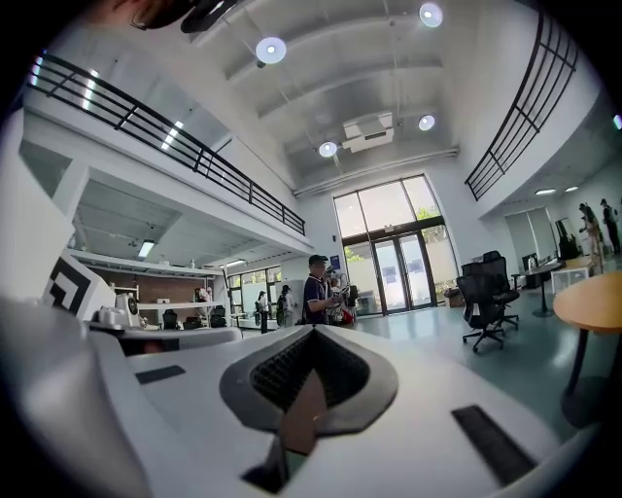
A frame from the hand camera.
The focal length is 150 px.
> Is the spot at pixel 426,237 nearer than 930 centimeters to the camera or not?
Yes
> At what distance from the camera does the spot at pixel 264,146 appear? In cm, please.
362.6 centimeters
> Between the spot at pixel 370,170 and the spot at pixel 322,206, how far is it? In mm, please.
2081 millimeters
